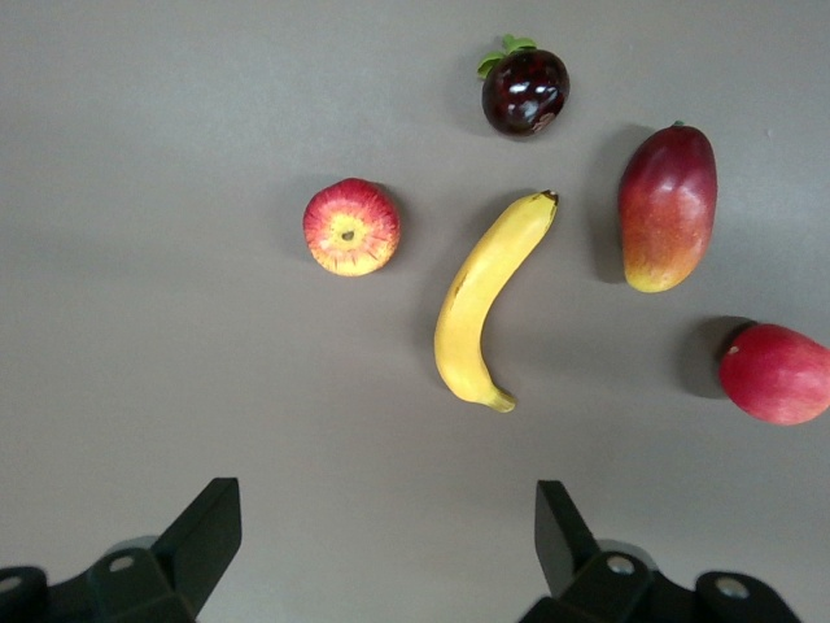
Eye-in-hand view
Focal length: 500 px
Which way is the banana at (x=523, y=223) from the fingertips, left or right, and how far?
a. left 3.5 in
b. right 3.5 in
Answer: b.
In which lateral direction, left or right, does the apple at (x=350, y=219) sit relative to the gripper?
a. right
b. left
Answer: b.
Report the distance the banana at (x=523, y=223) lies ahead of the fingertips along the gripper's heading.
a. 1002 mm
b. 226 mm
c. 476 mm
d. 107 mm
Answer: b.
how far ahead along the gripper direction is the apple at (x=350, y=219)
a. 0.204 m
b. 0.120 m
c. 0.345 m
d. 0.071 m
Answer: a.
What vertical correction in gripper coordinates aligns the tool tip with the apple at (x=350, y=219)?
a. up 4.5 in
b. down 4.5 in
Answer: a.
